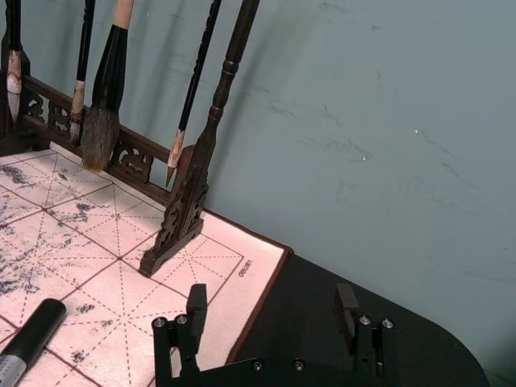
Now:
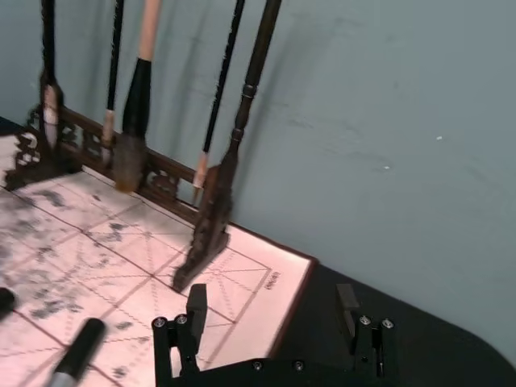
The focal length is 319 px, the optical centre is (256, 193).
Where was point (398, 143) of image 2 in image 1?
[376, 134]
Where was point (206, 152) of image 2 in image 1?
[182, 131]
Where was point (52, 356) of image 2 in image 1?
[1, 338]
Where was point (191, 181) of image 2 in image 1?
[165, 161]
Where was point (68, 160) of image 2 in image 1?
[33, 135]
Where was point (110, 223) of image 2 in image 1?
[75, 203]
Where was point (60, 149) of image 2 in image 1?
[23, 121]
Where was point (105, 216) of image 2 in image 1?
[70, 195]
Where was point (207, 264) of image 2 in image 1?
[179, 248]
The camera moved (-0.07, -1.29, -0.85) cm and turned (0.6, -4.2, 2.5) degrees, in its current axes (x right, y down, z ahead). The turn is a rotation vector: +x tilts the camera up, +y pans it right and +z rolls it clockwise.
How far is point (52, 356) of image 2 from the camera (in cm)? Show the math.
In image 1: (1, 338)
Lens distortion: small
Corrected for the turn = (1, 338) rotated by (-0.6, 4.2, -2.5) degrees = (42, 344)
Disparity in y = 344 − 356 = -12 px
Pixels from centre = 344 − 193 = 151 px
Depth = (focal length × move down − pixels from centre × move ahead) ÷ disparity = (319 × (-1.29) − 151 × (-0.85)) ÷ (-12) = (-411.51 − (-128.35)) ÷ (-12) = -283.16 ÷ (-12) = 23.6 cm
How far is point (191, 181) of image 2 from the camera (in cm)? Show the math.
In image 1: (165, 161)
Lens distortion: small
Corrected for the turn = (165, 161) rotated by (-0.6, 4.2, -2.5) degrees = (189, 168)
Disparity in y = 168 − 181 = -13 px
Pixels from centre = 168 − 193 = -25 px
Depth = (focal length × move down − pixels from centre × move ahead) ÷ disparity = (319 × (-1.29) − (-25) × (-0.85)) ÷ (-13) = (-411.51 − 21.25) ÷ (-13) = -432.76 ÷ (-13) = 33.3 cm
